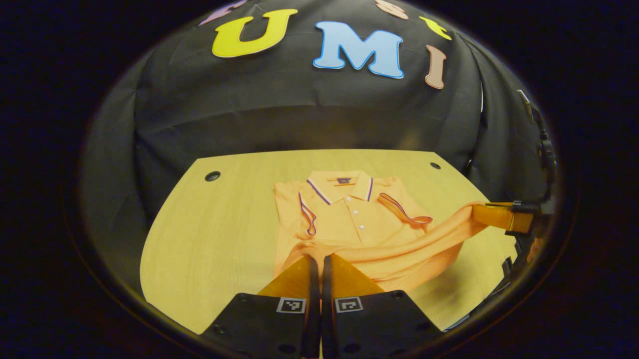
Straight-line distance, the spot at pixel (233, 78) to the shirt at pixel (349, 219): 679 mm.
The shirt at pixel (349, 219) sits 341 mm from the camera.
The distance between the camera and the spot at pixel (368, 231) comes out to 315 mm.
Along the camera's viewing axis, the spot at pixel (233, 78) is 418 mm out.
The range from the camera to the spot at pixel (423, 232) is 303 mm.
